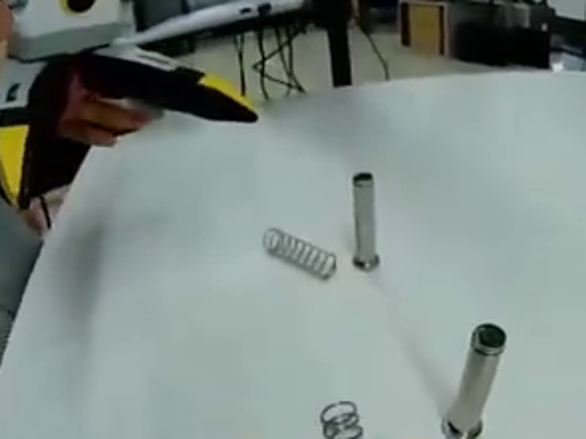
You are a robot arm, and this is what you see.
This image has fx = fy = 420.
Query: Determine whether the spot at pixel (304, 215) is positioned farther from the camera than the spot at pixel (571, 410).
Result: yes
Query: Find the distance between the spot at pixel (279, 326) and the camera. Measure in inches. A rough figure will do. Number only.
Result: 8
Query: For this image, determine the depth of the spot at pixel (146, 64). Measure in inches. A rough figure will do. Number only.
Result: 10
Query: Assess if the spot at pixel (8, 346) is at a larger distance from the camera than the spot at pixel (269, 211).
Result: no
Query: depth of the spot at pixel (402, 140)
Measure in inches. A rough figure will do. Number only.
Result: 17
